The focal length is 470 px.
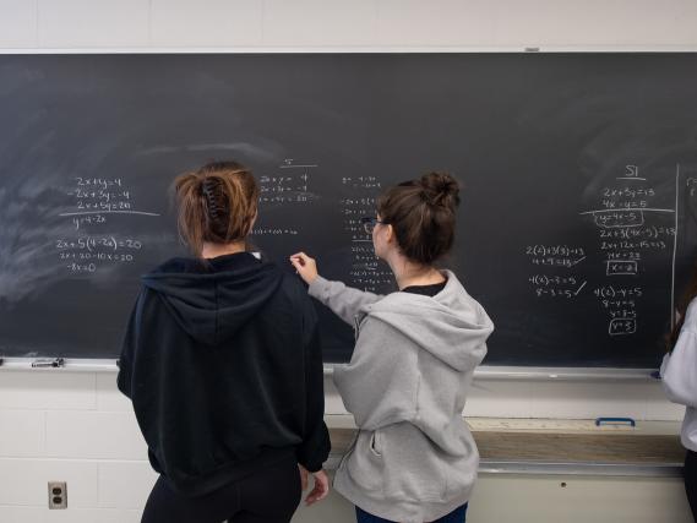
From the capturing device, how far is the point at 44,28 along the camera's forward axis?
197 centimetres

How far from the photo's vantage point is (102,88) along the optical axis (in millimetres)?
1924

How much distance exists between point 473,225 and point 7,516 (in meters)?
2.43

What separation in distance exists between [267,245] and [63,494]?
1462 millimetres

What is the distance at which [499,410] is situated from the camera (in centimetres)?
205

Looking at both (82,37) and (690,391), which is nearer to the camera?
(690,391)

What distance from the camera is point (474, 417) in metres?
2.06

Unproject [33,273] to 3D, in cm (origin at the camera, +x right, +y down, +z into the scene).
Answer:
(-135, 5, 198)

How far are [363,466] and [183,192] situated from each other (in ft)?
3.18

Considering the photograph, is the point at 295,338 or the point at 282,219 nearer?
the point at 295,338

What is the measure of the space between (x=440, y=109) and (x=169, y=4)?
1210mm

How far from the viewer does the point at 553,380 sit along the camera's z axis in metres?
2.02

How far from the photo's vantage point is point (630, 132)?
6.39ft

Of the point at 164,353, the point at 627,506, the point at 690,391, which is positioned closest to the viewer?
the point at 164,353

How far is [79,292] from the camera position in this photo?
1.98 metres

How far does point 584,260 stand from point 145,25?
2.08 meters

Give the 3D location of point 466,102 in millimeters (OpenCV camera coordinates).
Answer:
(473, -642, 1926)

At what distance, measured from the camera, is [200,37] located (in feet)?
6.42

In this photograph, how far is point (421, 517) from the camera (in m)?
1.39

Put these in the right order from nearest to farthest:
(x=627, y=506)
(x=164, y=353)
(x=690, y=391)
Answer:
(x=164, y=353), (x=690, y=391), (x=627, y=506)

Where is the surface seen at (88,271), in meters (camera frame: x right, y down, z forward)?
(-1.11, 0.04, 1.98)

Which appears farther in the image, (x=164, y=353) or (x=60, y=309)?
(x=60, y=309)

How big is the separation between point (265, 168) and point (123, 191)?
61 centimetres
